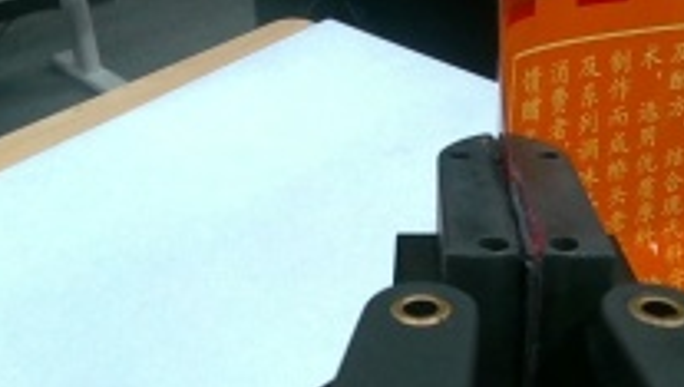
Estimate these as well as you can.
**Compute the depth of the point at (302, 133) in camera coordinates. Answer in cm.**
It's roughly 48.2 cm from the lens.

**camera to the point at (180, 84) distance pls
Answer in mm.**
That's 550 mm.

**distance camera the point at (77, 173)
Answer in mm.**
Maybe 449 mm.

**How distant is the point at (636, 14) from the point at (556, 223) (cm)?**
5.6 cm

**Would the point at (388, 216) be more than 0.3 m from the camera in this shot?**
Yep

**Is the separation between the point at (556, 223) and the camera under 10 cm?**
Yep

